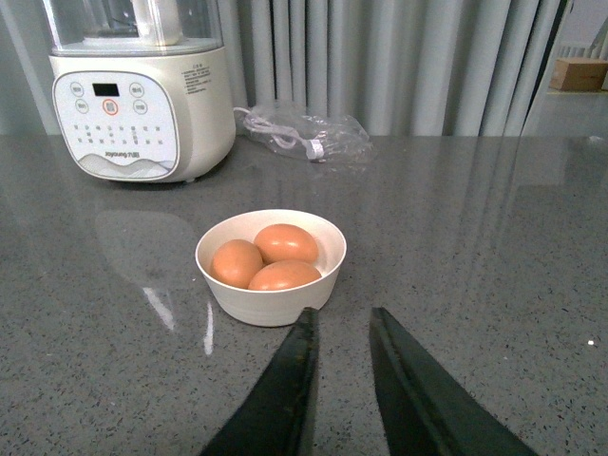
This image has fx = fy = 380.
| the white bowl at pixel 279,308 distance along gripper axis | 5 inches |
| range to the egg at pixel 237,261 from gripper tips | 8 inches |
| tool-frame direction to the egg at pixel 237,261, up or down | down |
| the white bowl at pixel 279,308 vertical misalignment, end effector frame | down by 4 inches |
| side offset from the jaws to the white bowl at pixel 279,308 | left by 1 inch |
